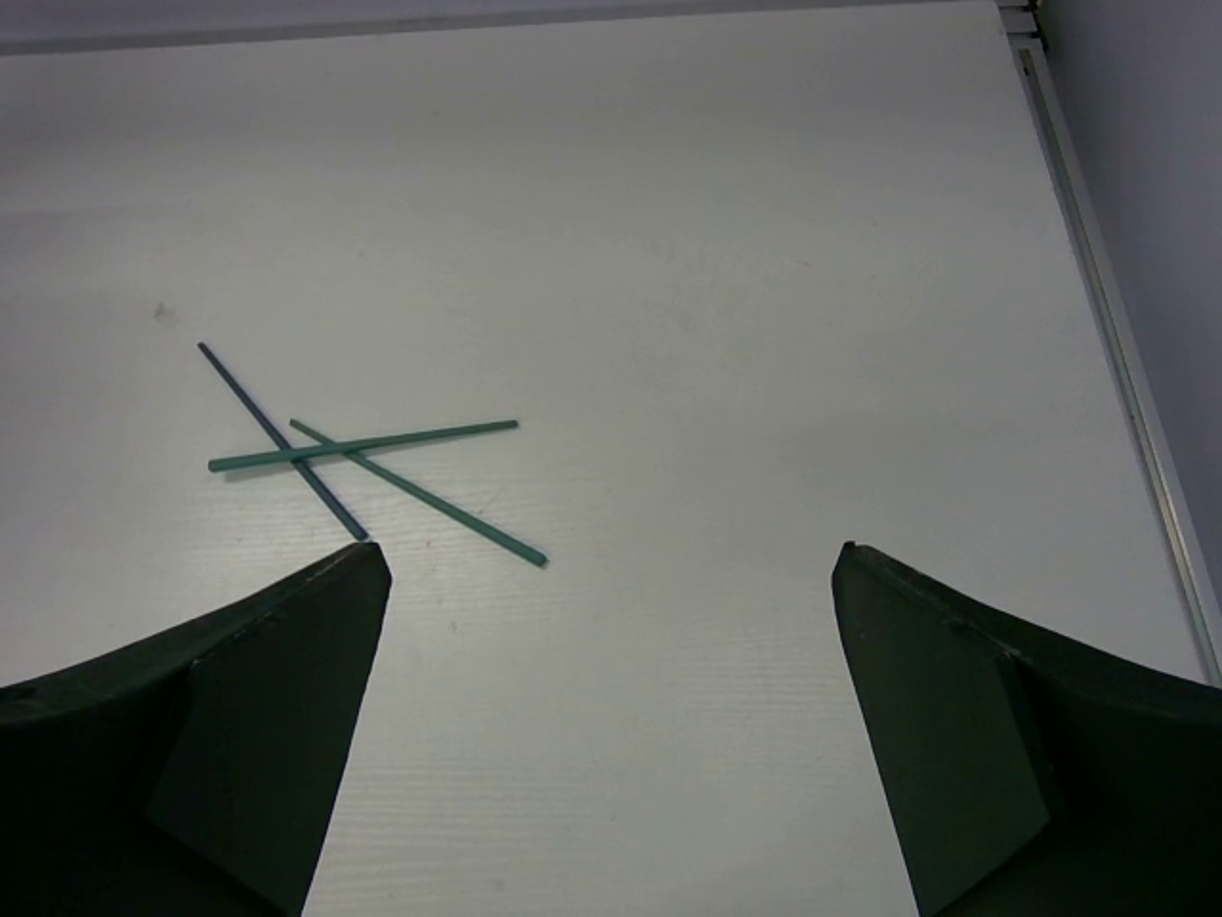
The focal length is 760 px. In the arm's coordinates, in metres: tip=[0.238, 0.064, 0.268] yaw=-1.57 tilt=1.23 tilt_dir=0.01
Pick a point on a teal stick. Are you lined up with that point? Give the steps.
Teal stick: pixel (405, 486)
Spot straight below the gripper: (631, 682)
Gap right in the picture ≈ -0.134 m
Gap up in the picture ≈ 0.113 m
Picture right, in the arm's axes = (cos(yaw), sin(yaw)) = (cos(-1.57), sin(-1.57)) = (0.001, -1.000)
Picture up, in the arm's axes = (-sin(yaw), cos(yaw)) = (1.000, 0.001)
Move = gap right × picture right + gap up × picture up = -0.134 × (0.001, -1.000) + 0.113 × (1.000, 0.001) = (0.113, 0.134) m
New position = tip + move = (0.238, 0.064) + (0.113, 0.134) = (0.351, 0.198) m
Length of the move = √(0.113² + 0.134²) = 0.175 m
Lined up (within 0.02 m)? 0.175 ≥ 0.02, so no
